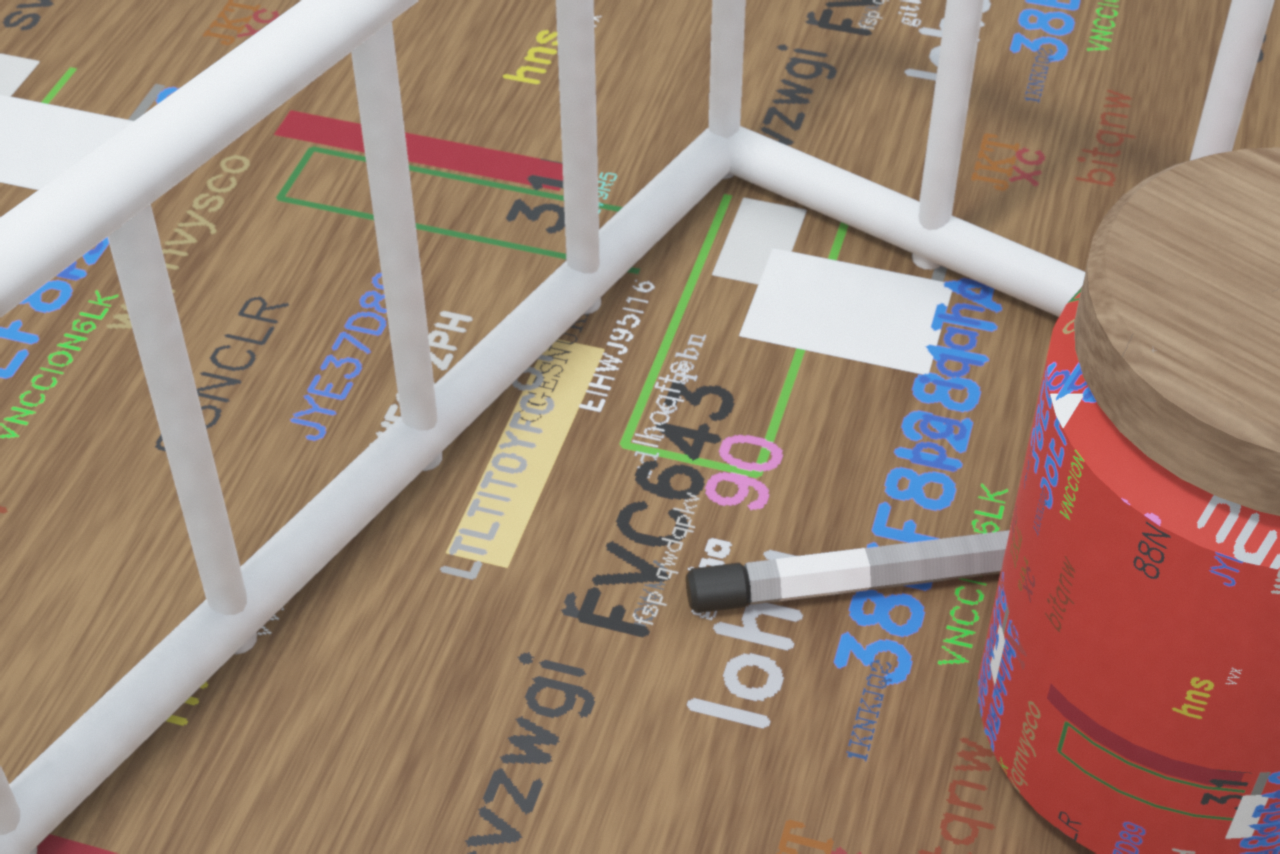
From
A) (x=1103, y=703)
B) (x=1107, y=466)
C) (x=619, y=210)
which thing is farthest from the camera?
(x=619, y=210)

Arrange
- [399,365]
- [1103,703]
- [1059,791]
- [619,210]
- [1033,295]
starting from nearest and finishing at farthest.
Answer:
[1103,703] → [1059,791] → [399,365] → [1033,295] → [619,210]

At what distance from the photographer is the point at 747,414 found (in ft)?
1.24

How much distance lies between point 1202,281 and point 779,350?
144 millimetres

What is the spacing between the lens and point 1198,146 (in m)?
0.35

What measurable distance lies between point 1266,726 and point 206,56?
0.971ft

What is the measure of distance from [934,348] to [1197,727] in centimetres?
13.2

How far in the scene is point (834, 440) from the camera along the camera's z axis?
37.2 cm

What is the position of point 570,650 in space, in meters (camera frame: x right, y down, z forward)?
(-0.012, 0.039, 0.339)

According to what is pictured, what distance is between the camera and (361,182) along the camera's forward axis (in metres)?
0.42

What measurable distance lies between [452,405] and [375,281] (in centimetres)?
5.1

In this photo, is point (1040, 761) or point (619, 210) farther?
point (619, 210)

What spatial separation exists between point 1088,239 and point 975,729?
5.12 inches

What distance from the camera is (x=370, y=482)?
0.35 m

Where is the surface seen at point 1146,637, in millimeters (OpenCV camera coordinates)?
(70, 29, 265)

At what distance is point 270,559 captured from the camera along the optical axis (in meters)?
0.34

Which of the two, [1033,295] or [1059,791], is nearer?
[1059,791]

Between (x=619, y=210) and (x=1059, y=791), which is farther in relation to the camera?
(x=619, y=210)

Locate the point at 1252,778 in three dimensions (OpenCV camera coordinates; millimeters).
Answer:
(89, 51, 279)

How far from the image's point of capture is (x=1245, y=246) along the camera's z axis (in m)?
0.26

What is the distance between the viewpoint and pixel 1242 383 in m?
0.24

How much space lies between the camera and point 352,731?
327 millimetres

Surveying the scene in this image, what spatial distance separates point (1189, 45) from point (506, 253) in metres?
0.17
